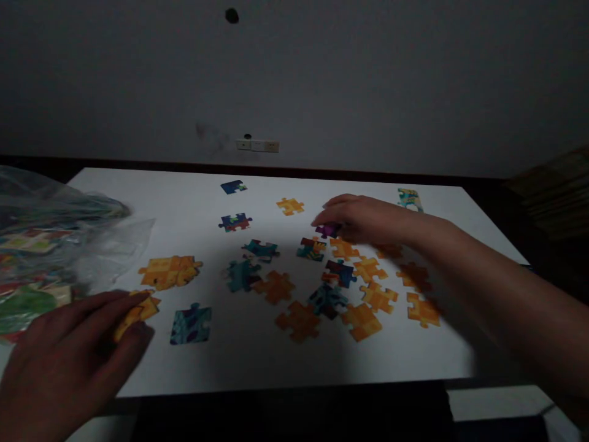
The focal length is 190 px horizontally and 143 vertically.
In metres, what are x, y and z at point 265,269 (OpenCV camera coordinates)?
(-0.046, 0.101, 0.301)

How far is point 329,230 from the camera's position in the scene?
361 millimetres

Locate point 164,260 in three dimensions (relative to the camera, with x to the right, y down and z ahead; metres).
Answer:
(-0.193, 0.077, 0.280)

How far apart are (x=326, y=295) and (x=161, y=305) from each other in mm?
231

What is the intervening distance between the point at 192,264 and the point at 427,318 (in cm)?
36.5

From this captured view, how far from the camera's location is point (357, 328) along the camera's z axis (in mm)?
266

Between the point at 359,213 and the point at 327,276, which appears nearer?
the point at 359,213

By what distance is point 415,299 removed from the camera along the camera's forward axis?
301 millimetres

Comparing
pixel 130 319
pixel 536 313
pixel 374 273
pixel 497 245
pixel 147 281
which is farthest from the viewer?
pixel 497 245

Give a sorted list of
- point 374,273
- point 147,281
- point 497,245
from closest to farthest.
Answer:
point 147,281 → point 374,273 → point 497,245

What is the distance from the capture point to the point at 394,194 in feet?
1.47

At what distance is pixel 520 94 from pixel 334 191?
1.75 m

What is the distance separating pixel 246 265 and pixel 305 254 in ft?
0.33

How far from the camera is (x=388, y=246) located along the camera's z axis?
1.153 ft

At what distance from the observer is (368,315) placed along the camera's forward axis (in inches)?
10.92

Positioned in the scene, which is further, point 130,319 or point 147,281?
point 147,281

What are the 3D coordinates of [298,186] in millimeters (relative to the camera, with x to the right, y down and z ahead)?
(10, -104, 429)

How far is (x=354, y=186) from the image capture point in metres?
0.46

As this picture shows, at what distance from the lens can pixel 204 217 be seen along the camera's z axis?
34.8 cm

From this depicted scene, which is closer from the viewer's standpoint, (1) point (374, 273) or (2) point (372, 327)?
(2) point (372, 327)

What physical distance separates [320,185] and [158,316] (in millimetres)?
414

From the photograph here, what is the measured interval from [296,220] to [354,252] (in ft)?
0.42

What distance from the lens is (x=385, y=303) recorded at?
288 mm
